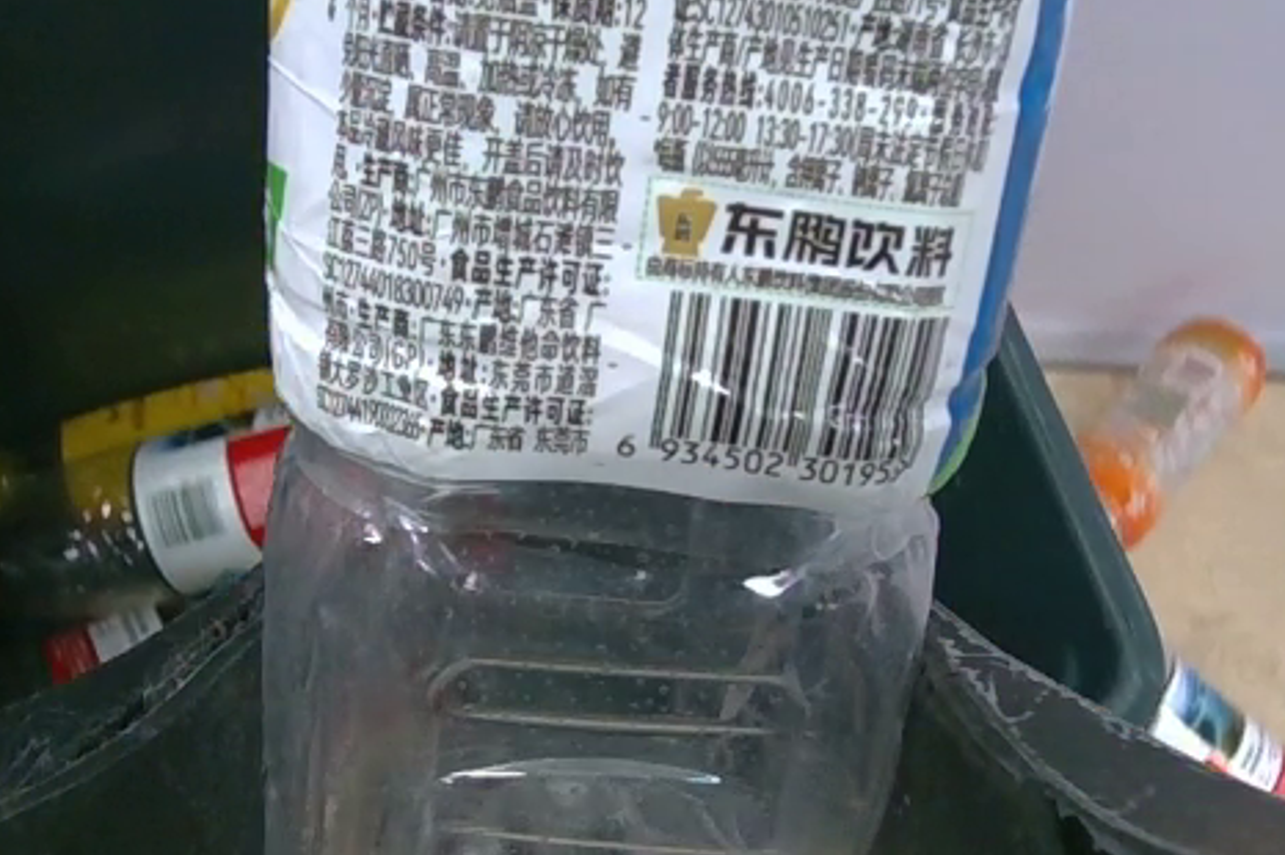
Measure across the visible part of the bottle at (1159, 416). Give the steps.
Real size ≈ 5.8 cm
Opposite edges: (1127, 389), (1207, 456)
Apparent size = √((1207 − 1127)² + (456 − 389)²) = 104 px
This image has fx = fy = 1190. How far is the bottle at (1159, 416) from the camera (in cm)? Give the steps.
Depth = focal length × real size / apparent size = 1190 × 5.8 / 104 = 66.4 cm
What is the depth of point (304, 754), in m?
0.106
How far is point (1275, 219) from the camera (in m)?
0.659
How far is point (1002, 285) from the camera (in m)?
0.092
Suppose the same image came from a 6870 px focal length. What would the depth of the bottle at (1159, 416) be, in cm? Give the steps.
Depth = focal length × real size / apparent size = 6870 × 5.8 / 104 = 383.1 cm
